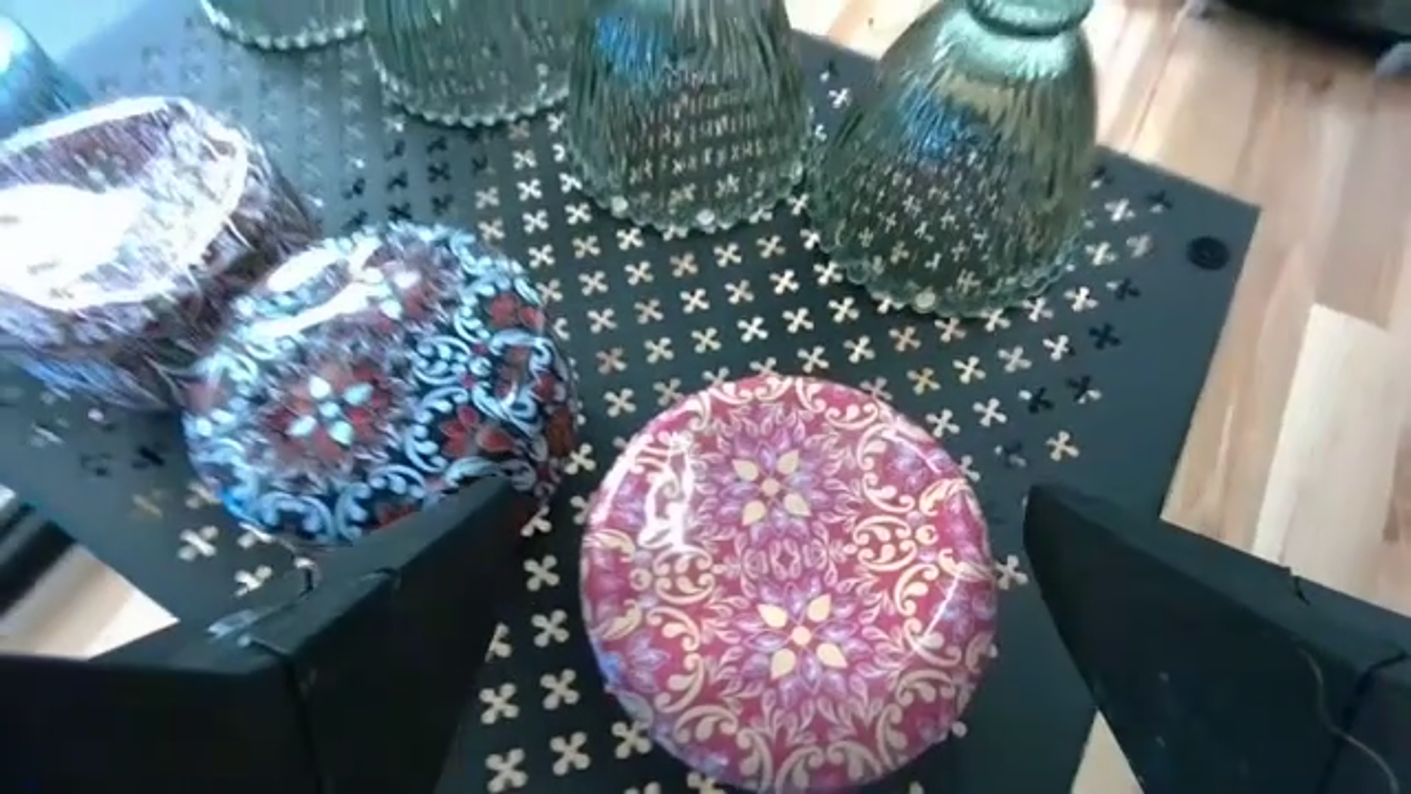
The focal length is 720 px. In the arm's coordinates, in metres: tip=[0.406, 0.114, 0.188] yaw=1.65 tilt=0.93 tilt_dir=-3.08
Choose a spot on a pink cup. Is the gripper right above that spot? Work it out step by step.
Pink cup: pixel (783, 576)
Spot straight below the gripper: (776, 530)
Offset right in the image ~ -0.001 m
Offset up in the image ~ -0.010 m
Image right, in the arm's axes = (cos(yaw), sin(yaw)) = (cos(1.65), sin(1.65)) = (-0.079, 0.997)
Image up, in the arm's axes = (-sin(yaw), cos(yaw)) = (-0.997, -0.079)
Move = offset right * image right + offset up * image up = -0.001 * (-0.079, 0.997) + (-0.010) * (-0.997, -0.079) = (0.010, 0.000) m
Target = tip + move = (0.406, 0.114) + (0.010, 0.000) = (0.416, 0.114) m
Length of the move = sqrt(0.010**2 + 0.000**2) = 0.010 m
Lined up (within 0.02 m)? 0.010 < 0.02, so yes
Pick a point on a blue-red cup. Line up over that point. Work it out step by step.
Blue-red cup: pixel (364, 398)
Spot straight below the gripper: (776, 530)
Offset right in the image ~ -0.064 m
Offset up in the image ~ 0.017 m
Image right, in the arm's axes = (cos(yaw), sin(yaw)) = (cos(1.65), sin(1.65)) = (-0.079, 0.997)
Image up, in the arm's axes = (-sin(yaw), cos(yaw)) = (-0.997, -0.079)
Move = offset right * image right + offset up * image up = -0.064 * (-0.079, 0.997) + 0.017 * (-0.997, -0.079) = (-0.012, -0.065) m
Target = tip + move = (0.406, 0.114) + (-0.012, -0.065) = (0.394, 0.049) m
Length of the move = sqrt((-0.012)**2 + (-0.065)**2) = 0.066 m
Lined up to begin with (within 0.02 m)? 0.066 >= 0.02, so no
